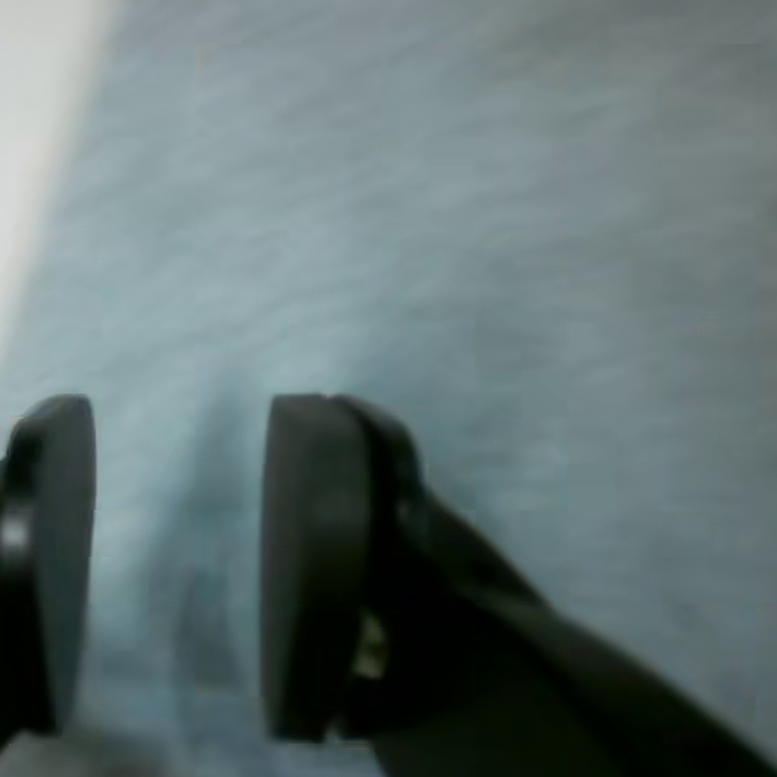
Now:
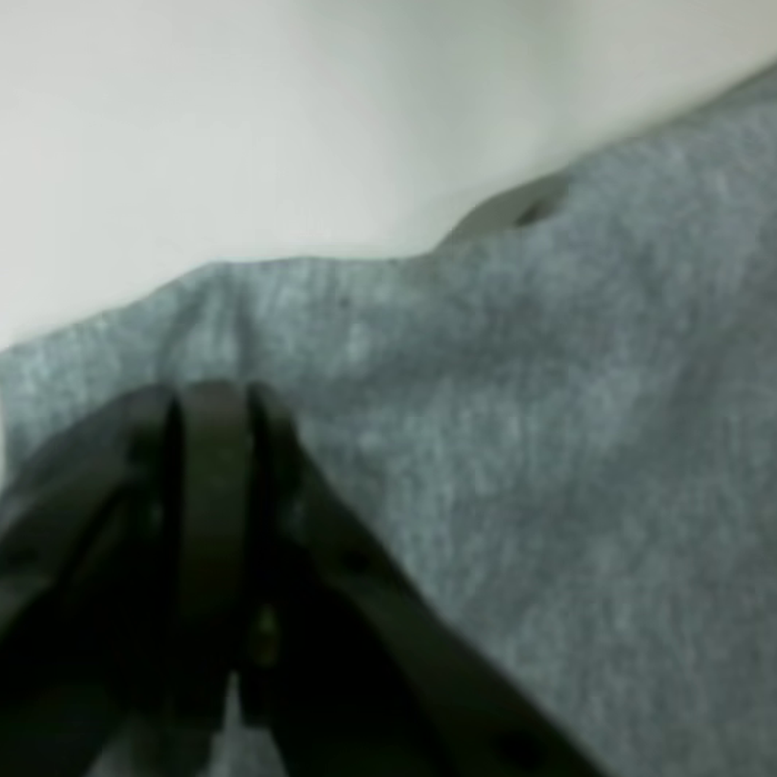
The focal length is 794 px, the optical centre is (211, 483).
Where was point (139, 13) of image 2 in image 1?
out of view
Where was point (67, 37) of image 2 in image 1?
out of view
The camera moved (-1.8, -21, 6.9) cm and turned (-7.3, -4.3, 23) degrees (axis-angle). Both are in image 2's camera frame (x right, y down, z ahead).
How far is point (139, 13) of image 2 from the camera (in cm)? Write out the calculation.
Same point in image 1: out of view, so can't triangulate
Depth by eye ~ 13.5 cm
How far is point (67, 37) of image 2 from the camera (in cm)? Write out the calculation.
Same point in image 1: out of view, so can't triangulate
Depth by eye ~ 13.3 cm
